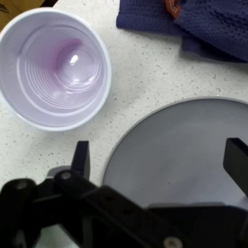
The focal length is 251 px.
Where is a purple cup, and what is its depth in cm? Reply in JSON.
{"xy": [51, 68], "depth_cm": 29.2}
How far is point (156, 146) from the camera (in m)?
0.322
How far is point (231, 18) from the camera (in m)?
0.239
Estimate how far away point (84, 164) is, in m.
0.129
